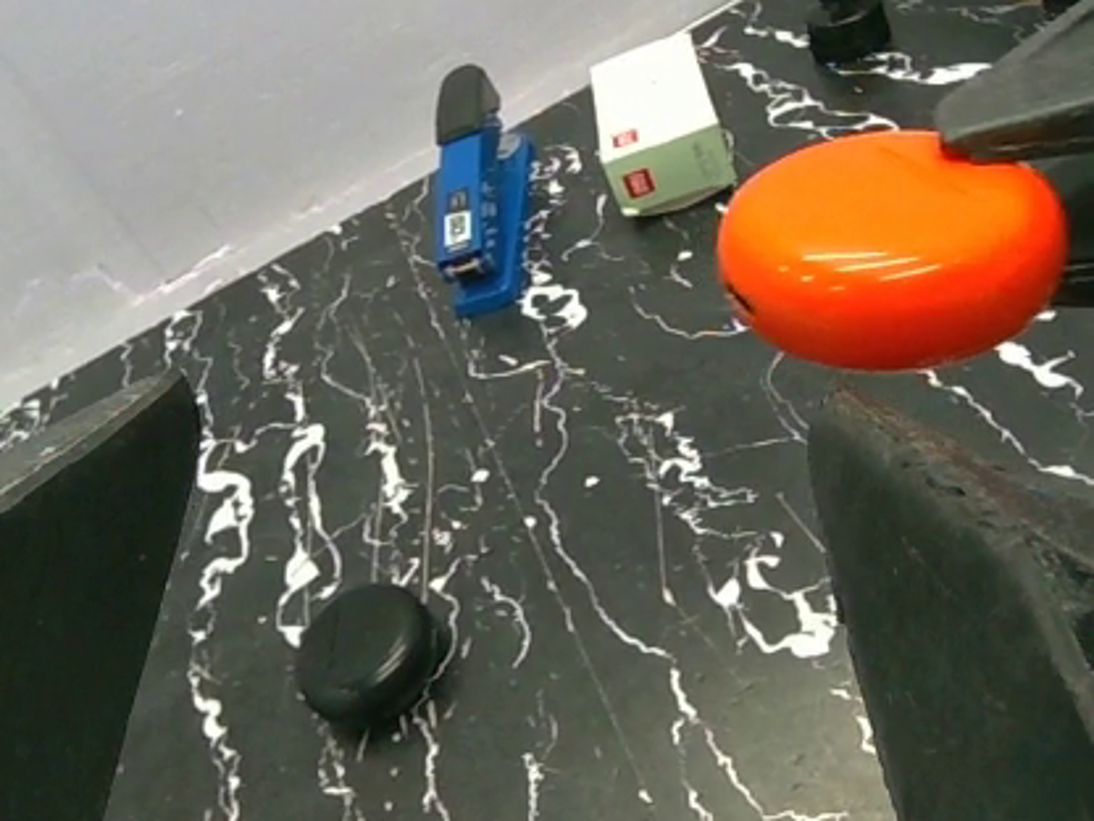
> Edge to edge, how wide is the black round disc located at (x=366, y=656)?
4.7 cm
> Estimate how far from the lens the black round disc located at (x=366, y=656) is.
33.2 cm
